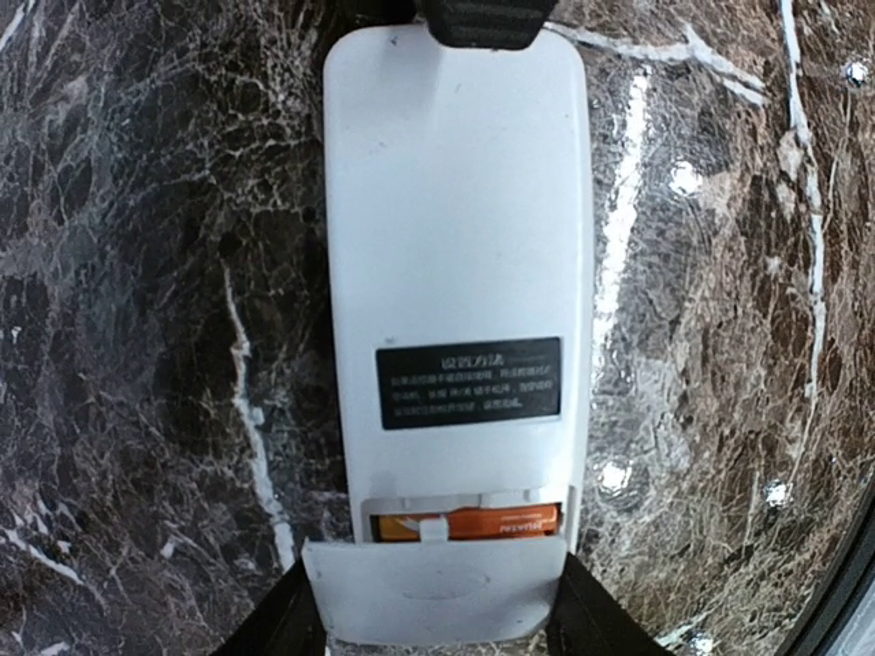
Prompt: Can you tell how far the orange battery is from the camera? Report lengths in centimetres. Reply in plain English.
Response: It's about 10 cm away.

